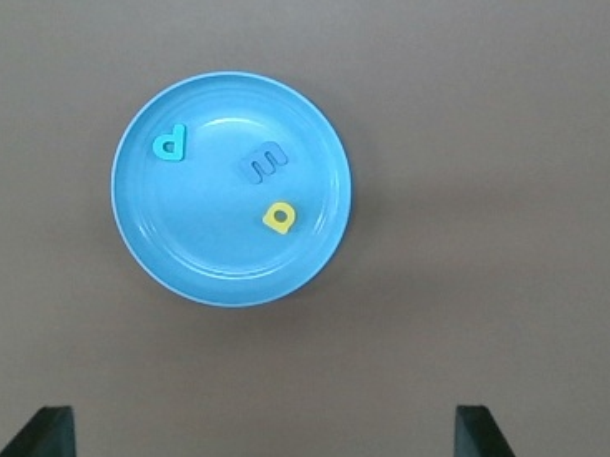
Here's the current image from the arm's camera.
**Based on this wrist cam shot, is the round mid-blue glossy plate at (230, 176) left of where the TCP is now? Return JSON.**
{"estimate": true}

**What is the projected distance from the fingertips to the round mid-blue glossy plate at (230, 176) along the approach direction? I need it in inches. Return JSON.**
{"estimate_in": 15.3}

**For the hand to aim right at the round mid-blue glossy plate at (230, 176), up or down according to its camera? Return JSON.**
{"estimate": "up"}

